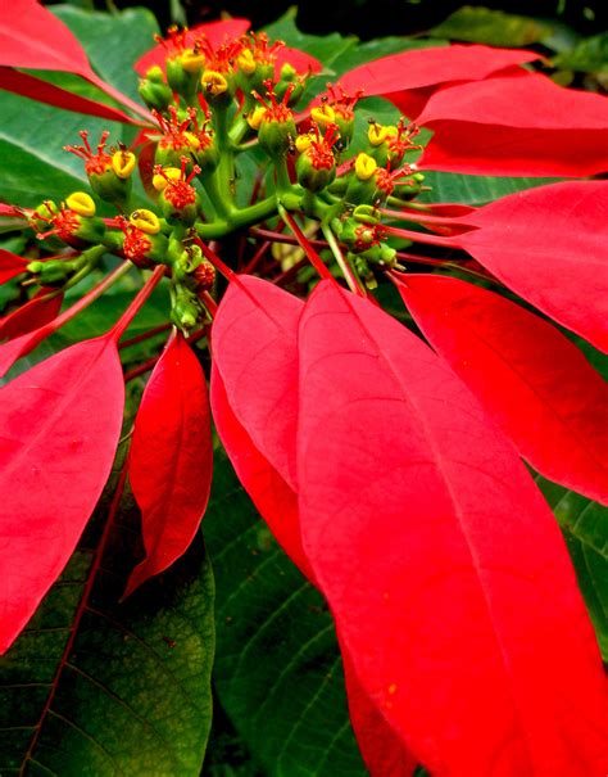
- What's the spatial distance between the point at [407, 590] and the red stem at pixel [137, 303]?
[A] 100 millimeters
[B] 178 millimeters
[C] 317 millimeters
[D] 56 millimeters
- [A] 100 millimeters
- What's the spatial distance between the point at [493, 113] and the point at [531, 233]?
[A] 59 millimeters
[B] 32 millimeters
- [B] 32 millimeters
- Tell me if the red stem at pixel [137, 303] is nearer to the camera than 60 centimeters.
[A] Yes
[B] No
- [A] Yes
